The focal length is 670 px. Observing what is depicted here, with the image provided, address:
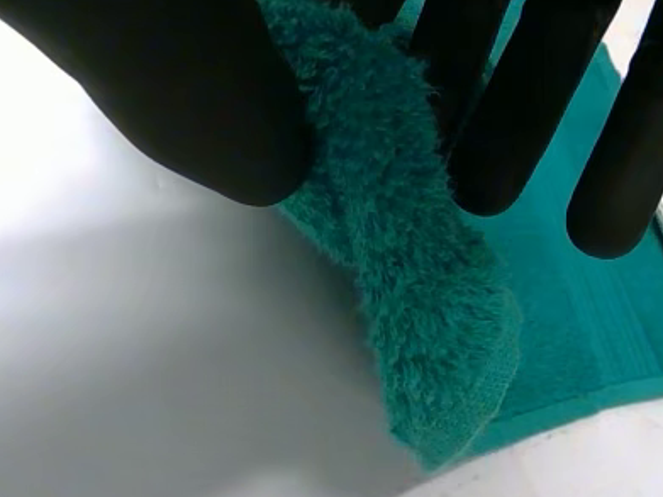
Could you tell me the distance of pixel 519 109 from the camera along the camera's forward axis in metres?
0.12

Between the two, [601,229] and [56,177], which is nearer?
[601,229]

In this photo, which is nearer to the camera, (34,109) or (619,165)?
(619,165)

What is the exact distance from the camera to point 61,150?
18.4 cm

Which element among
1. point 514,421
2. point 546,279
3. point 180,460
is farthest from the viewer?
point 546,279

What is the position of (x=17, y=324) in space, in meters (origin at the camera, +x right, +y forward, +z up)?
(-0.070, 0.157, -0.017)

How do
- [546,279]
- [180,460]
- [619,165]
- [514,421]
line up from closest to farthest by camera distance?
[619,165] → [180,460] → [514,421] → [546,279]

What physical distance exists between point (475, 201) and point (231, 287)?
78 millimetres

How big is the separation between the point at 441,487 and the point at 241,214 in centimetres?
9.5

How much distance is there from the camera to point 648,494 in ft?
0.71

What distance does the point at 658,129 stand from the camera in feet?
0.37

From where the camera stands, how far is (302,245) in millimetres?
200

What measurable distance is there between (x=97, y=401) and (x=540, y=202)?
189 mm

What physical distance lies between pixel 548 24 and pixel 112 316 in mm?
119

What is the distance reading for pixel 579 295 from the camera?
25.4cm

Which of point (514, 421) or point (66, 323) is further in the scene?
point (514, 421)

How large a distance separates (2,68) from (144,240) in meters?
0.06

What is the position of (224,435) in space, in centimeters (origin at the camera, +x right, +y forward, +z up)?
(-2.5, 16.4, -4.4)

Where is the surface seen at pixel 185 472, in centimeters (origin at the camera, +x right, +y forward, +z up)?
(-3.3, 15.6, -5.1)

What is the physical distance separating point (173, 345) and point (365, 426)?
0.179 ft

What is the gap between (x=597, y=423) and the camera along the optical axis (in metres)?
0.22

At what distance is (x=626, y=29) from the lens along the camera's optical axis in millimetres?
409

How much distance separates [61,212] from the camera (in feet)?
0.57
